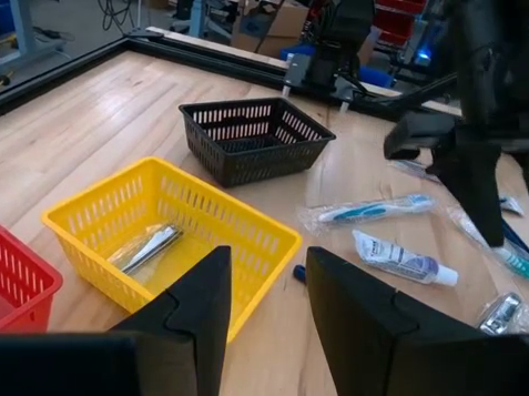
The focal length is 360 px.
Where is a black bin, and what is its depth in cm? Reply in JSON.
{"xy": [248, 127], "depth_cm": 47.4}
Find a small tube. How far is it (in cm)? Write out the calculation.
Position in the image: (386, 256)
Edge pixels: (355, 245), (456, 282)
Apparent size = sqrt((456 - 355)^2 + (282 - 245)^2) = 108 px
True size: about 9.8 cm
Distance = focal length * true size / apparent size = 360 * 9.8 / 108 = 32.7 cm
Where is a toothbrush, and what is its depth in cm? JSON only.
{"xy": [517, 264], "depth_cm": 37.4}
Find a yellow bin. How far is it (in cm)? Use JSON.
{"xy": [152, 194], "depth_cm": 32.3}
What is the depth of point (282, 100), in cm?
47.8
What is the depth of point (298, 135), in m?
0.461
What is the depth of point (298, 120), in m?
0.460
